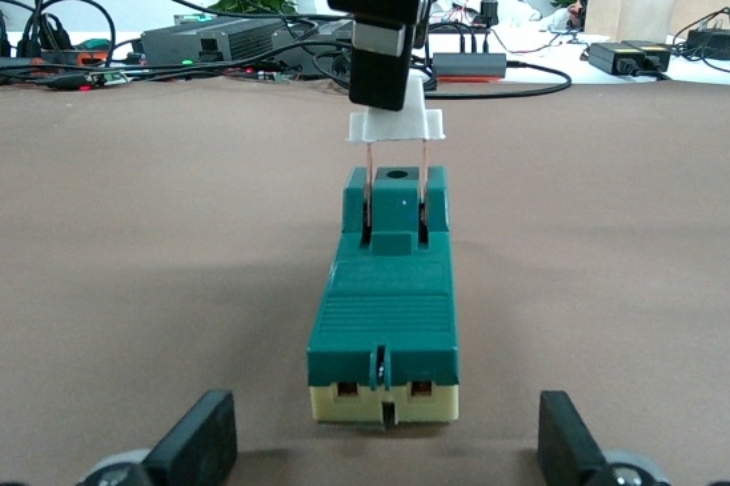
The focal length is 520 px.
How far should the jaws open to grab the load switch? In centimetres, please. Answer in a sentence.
I'd say 4.2 cm.
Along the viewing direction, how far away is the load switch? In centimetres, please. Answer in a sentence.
That's 15.5 cm.
